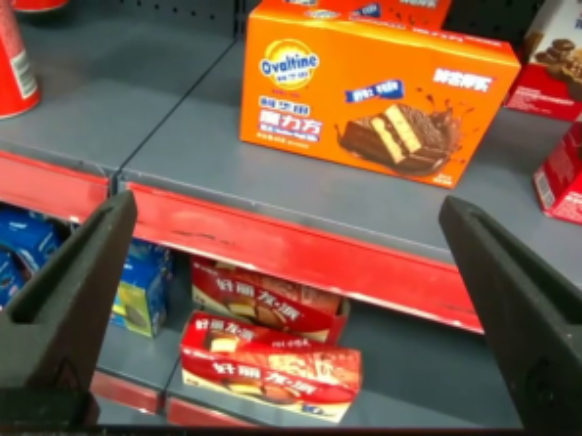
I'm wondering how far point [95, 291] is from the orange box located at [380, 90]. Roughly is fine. Roughly 10 inches.
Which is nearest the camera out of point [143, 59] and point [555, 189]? Point [555, 189] is in front.
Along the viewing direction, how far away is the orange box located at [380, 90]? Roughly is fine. Around 11 inches.
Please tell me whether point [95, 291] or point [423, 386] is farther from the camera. Point [423, 386] is further away.
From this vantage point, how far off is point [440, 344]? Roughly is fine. The camera is 28 inches from point [440, 344].
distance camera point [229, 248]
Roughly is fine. 12 inches from the camera.
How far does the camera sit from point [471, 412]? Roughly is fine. Roughly 26 inches.
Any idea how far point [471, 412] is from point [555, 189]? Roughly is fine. It's about 18 inches.
